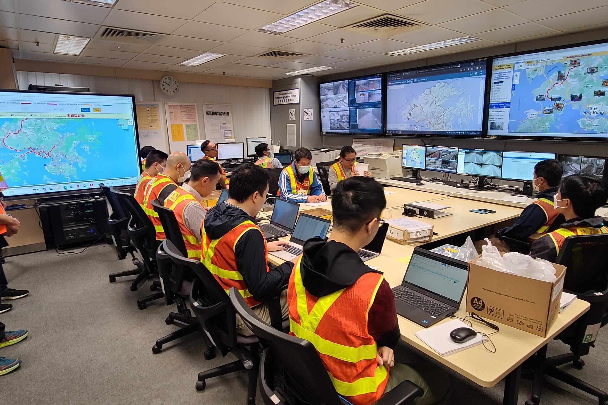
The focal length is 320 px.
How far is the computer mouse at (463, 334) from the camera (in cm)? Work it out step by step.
Edges: (451, 340), (475, 330)
Real span ≈ 10.0 cm
Span in pixels = √((475 - 451)² + (340 - 330)²) = 26 px
Depth = focal length × real span / span in pixels = 320 × 10.0 / 26 = 123.1 cm
